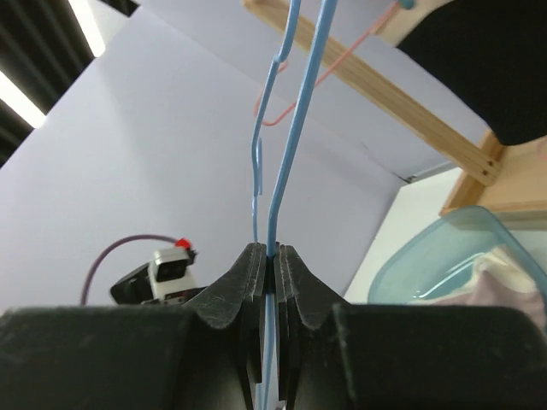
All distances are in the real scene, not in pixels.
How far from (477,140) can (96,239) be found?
93.0 centimetres

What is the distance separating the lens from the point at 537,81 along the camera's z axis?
1.239ft

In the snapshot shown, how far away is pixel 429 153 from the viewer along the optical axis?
2.848 ft

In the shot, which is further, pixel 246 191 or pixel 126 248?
pixel 246 191

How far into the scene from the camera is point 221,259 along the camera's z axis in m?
0.886

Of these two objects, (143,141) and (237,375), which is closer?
(237,375)

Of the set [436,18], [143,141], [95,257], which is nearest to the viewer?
[436,18]

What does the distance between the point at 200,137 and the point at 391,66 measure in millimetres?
516

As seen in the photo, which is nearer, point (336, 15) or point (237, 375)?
point (237, 375)

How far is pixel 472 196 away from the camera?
0.636 metres

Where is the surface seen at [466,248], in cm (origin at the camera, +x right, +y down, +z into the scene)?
(32.5, 7.4, 55.7)

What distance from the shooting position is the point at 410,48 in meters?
0.406

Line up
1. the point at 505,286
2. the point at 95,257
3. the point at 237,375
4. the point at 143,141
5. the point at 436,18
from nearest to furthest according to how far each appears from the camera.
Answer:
1. the point at 237,375
2. the point at 436,18
3. the point at 505,286
4. the point at 95,257
5. the point at 143,141

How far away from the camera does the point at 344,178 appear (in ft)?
3.282

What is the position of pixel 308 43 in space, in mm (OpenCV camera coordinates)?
(66, -285, 596)

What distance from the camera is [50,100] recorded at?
9.469 feet

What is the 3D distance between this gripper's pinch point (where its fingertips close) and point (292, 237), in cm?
79.2

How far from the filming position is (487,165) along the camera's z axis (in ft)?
2.063

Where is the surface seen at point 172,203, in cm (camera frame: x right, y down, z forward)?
(-26.2, 0.0, 88.5)

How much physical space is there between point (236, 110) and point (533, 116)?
733mm

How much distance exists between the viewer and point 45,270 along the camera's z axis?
797mm

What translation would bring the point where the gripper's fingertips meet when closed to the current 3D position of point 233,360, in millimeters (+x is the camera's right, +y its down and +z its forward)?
(-3, 5, -99)

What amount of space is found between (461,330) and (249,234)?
0.889 meters

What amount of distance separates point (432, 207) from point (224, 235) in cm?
52.1

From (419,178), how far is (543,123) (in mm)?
602

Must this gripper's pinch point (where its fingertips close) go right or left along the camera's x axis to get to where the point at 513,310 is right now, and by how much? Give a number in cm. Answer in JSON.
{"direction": "right", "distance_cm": 2.7}

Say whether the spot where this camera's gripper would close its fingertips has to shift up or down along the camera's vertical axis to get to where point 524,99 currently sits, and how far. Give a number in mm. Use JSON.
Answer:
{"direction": "up", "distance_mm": 138}
